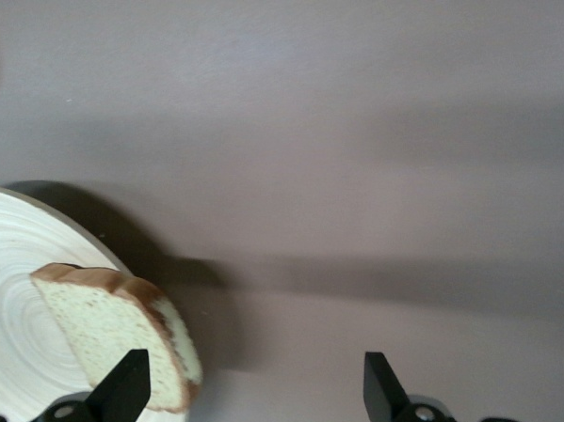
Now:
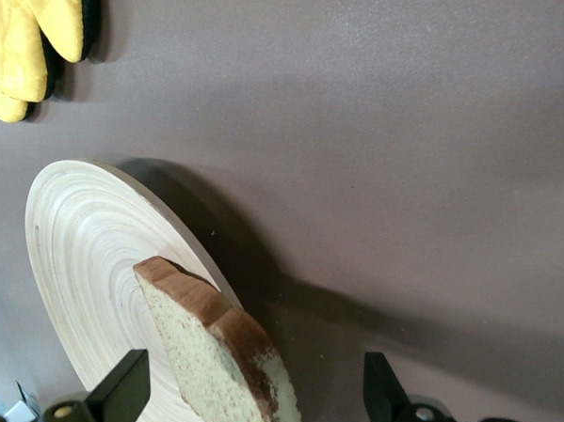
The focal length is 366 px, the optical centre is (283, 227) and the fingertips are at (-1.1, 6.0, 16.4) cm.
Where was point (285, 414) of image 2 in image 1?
[180, 339]
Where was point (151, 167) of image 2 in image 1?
[35, 187]
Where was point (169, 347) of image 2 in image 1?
[74, 338]
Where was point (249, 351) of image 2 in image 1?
[148, 300]
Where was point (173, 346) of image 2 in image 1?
[80, 333]
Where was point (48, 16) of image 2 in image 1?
out of view
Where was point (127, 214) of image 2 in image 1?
[17, 230]
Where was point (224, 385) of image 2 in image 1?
[131, 336]
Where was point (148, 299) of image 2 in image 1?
[48, 300]
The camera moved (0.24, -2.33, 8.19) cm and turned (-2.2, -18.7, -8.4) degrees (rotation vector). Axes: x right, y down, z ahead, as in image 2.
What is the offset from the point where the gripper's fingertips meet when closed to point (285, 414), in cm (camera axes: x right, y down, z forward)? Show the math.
Match in image 1: (180, 339)
Lens distortion: small
With the camera's turn undone = (180, 339) rotated by (2.2, 18.7, 8.4) degrees = (289, 313)
Parallax in y = 313 - 414 = -101 px
Pixels from centre = 313 - 227 = 86 px
Depth = (focal length * move down - pixels from centre * move ahead) / parallax = (366 * (-2.33) - 86 * 8.19) / (-101) = (-852.78 - 704.34) / (-101) = -1557.12 / (-101) = 15.4 cm
Right of the camera = (x - centre x) * depth / focal length = (285 - 283) * 15.4 / 366 = 0.1 cm
Down from the camera = (y - centre y) * depth / focal length = (414 - 227) * 15.4 / 366 = 7.9 cm
From the fingertips = (right, down, depth) - fingertips = (0.1, 7.9, 15.4) - (-1.1, 6.0, 16.4) = (1.2, 1.9, -1.0) cm
Between the fingers? no
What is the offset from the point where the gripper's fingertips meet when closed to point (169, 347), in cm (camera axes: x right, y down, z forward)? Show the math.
Match in image 1: (74, 338)
Lens distortion: small
With the camera's turn undone = (74, 338) rotated by (2.2, 18.7, 8.4) degrees = (202, 291)
Parallax in y = 291 - 347 = -56 px
Pixels from centre = 291 - 227 = 64 px
Depth = (focal length * move down - pixels from centre * move ahead) / parallax = (366 * (-2.33) - 64 * 8.19) / (-56) = (-852.78 - 524.16) / (-56) = -1376.94 / (-56) = 24.6 cm
Right of the camera: about -7.8 cm
Down from the camera: about 8.2 cm
From the fingertips = (right, down, depth) - fingertips = (-7.8, 8.2, 24.6) - (-1.1, 6.0, 16.4) = (-6.7, 2.2, 8.2) cm
Between the fingers? no
